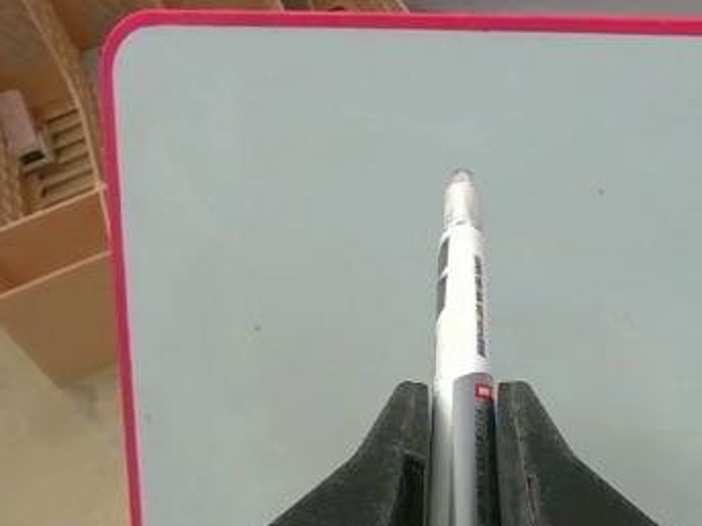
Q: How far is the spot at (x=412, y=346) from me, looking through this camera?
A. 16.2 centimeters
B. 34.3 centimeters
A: B.
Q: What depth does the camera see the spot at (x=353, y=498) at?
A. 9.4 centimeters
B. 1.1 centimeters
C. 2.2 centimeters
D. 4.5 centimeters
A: A.
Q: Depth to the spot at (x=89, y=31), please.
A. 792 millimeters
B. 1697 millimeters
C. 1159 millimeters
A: A.
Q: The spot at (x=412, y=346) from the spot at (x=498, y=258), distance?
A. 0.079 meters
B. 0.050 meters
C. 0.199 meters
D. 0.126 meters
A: B.
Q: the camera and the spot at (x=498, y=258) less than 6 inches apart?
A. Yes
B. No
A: B.
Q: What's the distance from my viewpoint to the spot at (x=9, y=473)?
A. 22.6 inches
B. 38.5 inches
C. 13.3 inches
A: A.
